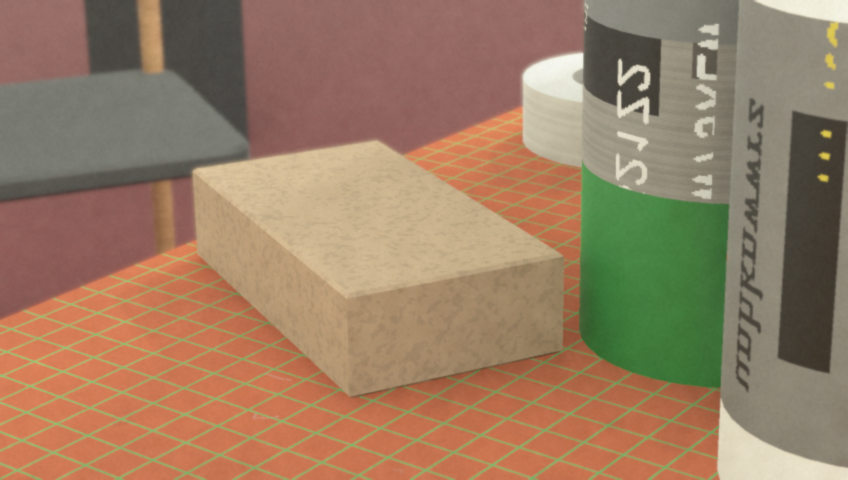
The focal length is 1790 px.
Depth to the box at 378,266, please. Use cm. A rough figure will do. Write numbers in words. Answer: thirty-seven centimetres
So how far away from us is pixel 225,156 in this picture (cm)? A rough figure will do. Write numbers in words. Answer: two hundred thirteen centimetres
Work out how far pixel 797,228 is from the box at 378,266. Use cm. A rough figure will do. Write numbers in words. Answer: ten centimetres
